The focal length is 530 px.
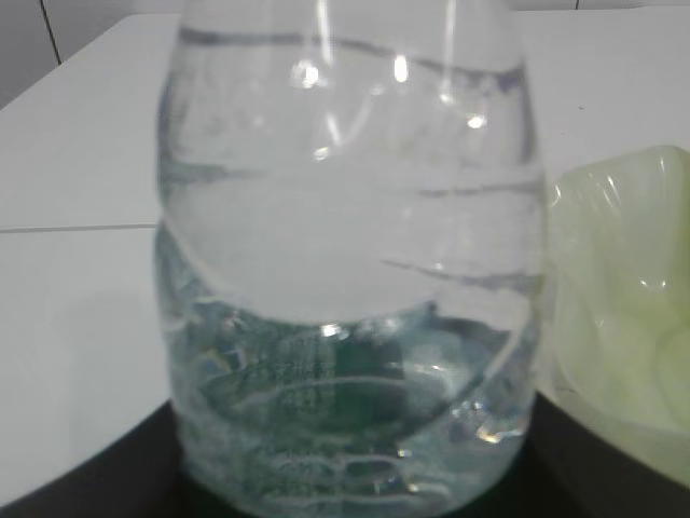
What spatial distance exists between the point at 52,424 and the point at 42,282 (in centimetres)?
9.6

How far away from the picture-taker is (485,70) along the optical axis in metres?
0.54

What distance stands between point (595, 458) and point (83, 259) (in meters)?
0.27

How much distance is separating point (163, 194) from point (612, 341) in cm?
26.3

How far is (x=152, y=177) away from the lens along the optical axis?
0.36 m

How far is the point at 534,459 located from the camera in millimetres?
74

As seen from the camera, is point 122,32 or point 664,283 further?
point 122,32

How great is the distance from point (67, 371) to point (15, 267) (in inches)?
3.71

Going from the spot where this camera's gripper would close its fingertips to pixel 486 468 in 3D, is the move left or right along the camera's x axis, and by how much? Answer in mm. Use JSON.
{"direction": "right", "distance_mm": 24}

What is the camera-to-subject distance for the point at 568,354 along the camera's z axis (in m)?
0.17

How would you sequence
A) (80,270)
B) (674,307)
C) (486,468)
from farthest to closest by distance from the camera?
1. (80,270)
2. (674,307)
3. (486,468)

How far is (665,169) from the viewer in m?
0.26

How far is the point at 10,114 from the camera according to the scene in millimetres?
450

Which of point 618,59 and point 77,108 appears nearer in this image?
point 77,108

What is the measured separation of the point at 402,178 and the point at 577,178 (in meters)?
0.13

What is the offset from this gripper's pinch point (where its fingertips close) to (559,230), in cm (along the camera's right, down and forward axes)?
(8.7, -3.6, 10.2)

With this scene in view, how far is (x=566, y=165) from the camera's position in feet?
1.21

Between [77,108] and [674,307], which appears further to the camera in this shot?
[77,108]

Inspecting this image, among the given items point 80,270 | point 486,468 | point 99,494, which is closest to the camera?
point 99,494

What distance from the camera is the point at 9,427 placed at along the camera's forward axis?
0.19 m

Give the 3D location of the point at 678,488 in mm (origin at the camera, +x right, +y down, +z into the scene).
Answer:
(41, 30, 65)

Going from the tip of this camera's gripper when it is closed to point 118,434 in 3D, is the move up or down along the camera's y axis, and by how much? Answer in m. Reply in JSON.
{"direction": "down", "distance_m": 0.037}

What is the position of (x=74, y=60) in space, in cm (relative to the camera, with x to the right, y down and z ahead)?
(-29.3, -19.5, 57.8)

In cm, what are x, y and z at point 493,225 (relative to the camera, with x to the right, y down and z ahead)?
(8.5, -0.9, 30.7)

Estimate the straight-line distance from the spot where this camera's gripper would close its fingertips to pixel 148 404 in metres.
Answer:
0.12

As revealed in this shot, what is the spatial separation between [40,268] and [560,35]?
633 millimetres

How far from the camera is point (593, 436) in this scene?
0.08m
